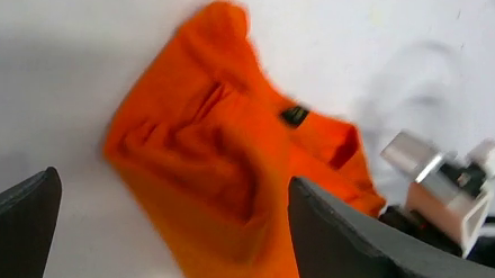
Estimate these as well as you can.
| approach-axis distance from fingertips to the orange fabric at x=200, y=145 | 0.042 metres |
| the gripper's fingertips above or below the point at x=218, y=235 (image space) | above |
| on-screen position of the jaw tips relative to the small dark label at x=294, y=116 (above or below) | below |
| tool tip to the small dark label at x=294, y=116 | 0.144 metres |
